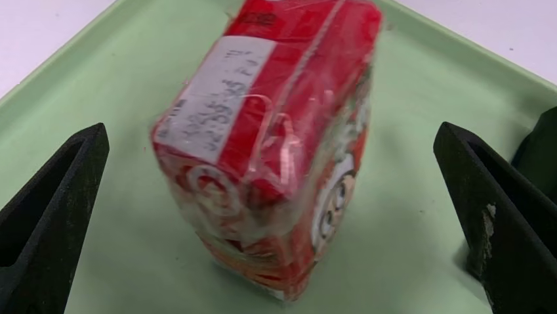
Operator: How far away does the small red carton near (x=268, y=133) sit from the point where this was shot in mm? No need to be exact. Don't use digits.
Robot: seventy-three millimetres
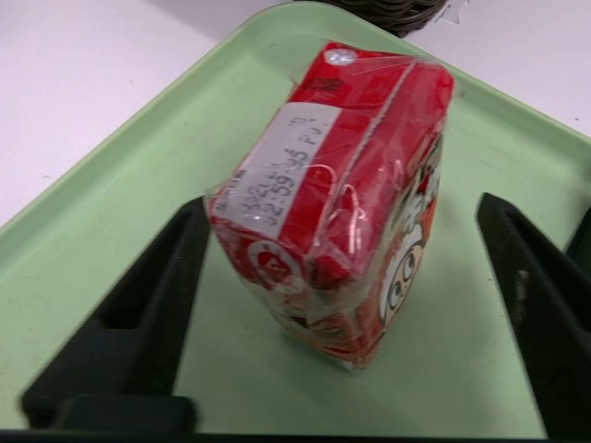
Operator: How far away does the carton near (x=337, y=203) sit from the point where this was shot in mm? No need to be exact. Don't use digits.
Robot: sixty-four millimetres
